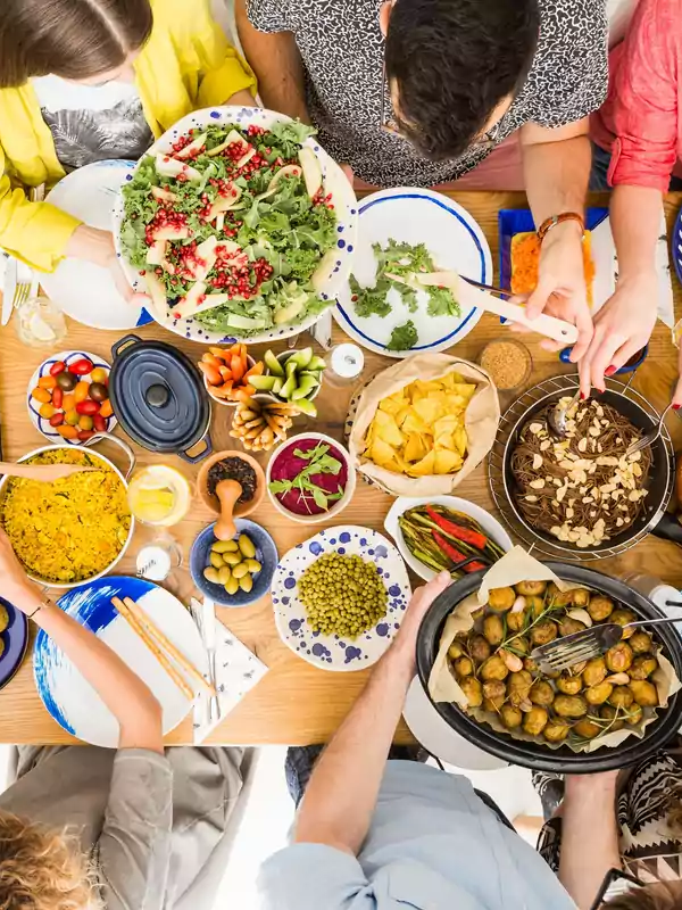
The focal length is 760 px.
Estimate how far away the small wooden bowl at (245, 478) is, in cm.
181.0
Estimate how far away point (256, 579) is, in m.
1.842
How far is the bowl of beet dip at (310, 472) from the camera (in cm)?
180.8
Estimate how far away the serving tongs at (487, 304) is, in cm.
162.2
